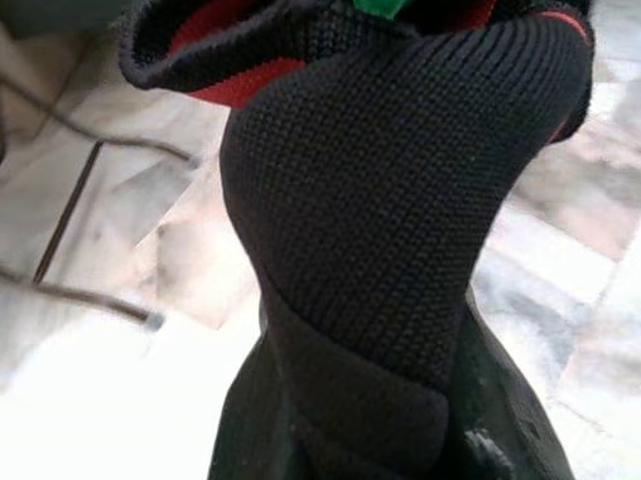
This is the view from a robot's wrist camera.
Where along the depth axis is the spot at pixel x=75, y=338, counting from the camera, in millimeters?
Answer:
Its depth is about 963 millimeters.
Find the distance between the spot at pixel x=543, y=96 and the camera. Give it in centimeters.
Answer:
6 centimeters.
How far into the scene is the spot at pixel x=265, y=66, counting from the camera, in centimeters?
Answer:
Depth: 6 centimeters.
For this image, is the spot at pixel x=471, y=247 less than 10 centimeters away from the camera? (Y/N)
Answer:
Y
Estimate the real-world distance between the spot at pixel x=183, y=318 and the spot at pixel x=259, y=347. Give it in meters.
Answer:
Estimated: 0.92 meters.
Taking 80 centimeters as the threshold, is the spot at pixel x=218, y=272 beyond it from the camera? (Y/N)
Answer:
Y
